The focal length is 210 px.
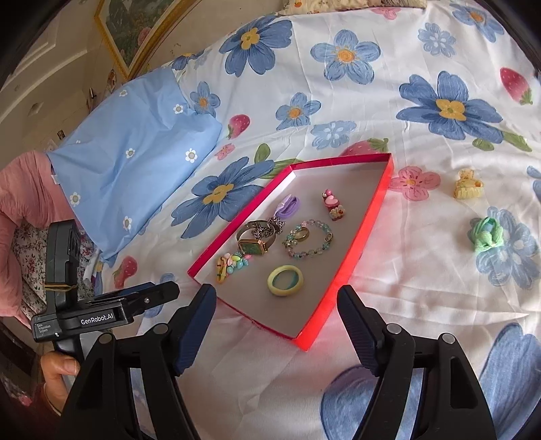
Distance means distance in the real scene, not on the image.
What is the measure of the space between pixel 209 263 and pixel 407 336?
11.39 inches

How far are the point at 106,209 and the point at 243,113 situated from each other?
0.609m

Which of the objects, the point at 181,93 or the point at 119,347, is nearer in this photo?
the point at 119,347

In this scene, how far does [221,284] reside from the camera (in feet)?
0.888

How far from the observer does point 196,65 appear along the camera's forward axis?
0.590 m

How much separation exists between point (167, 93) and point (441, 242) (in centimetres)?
103.1

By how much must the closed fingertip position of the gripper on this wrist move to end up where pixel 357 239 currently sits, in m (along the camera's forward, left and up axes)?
(0.052, -0.075, 0.030)

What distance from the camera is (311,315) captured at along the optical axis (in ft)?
0.470

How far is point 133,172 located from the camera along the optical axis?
595 millimetres

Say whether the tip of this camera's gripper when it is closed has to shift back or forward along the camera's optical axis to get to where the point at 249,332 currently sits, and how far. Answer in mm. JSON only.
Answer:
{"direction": "forward", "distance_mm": 57}

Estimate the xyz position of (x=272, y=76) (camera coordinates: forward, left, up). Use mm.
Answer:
(498, 6, 465)

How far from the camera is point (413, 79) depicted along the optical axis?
32.0 centimetres

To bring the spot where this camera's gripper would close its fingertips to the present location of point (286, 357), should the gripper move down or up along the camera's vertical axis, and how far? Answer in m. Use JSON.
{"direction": "down", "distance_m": 0.066}

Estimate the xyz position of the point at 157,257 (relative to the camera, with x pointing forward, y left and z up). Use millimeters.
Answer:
(399, 254, -56)

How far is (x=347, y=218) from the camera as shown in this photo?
252 mm

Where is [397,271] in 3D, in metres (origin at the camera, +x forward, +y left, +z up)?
(0.169, -0.115, -0.037)

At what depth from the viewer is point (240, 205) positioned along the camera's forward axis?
1.328 ft

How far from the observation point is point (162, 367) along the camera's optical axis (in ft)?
0.171

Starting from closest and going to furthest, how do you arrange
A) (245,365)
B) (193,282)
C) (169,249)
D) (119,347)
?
(119,347) < (245,365) < (193,282) < (169,249)

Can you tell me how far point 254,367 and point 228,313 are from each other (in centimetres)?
8.3

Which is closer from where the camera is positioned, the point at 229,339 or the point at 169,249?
the point at 229,339

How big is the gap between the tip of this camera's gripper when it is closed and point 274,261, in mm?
129

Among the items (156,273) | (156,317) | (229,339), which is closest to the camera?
(229,339)

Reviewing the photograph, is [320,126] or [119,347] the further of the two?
[320,126]

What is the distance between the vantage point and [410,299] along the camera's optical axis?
14.1cm

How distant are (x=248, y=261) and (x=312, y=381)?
0.184m

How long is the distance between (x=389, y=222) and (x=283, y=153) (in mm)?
344
